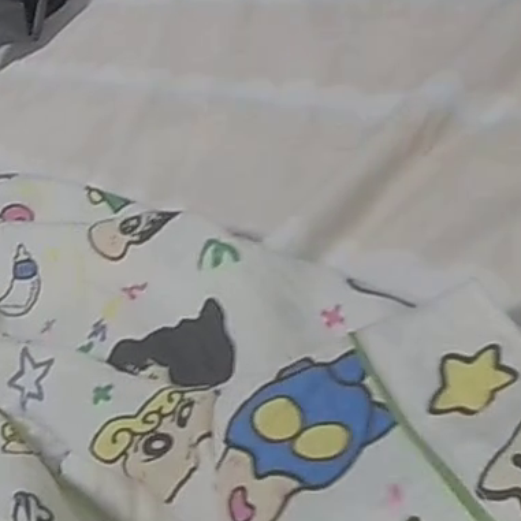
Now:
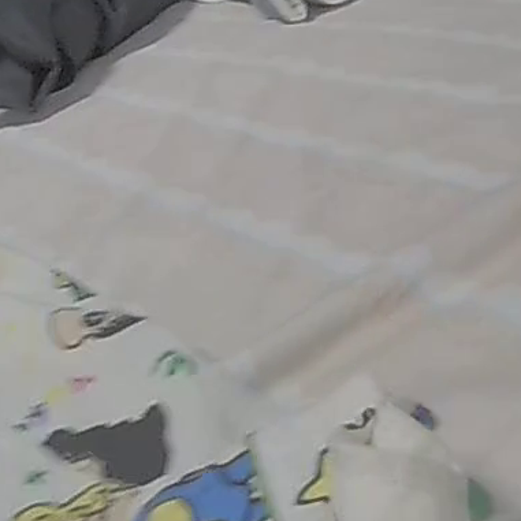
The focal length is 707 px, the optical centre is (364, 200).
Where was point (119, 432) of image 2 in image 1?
[181, 332]
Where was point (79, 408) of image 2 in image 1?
[136, 316]
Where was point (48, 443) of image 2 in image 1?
[112, 357]
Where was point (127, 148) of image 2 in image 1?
[135, 47]
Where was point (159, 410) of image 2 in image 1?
[215, 302]
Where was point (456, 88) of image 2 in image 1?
out of view
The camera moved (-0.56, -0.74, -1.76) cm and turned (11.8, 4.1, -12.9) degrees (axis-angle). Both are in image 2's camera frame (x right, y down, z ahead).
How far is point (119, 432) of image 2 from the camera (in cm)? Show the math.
Same point in image 1: (181, 332)
Lens distortion: too large to triangulate
Depth by eye ≈ 24.1 cm
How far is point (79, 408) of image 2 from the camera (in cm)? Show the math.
Same point in image 1: (136, 316)
Lens distortion: too large to triangulate
Depth by eye ≈ 25.5 cm
